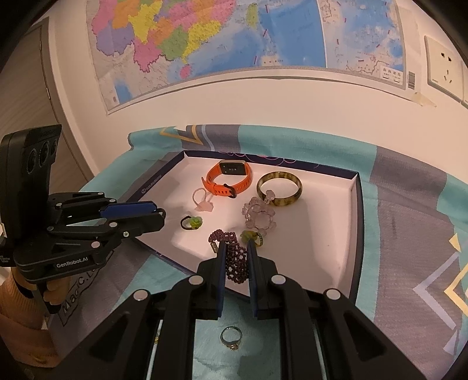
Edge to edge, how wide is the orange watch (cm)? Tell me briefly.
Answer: Roughly 6.9 cm.
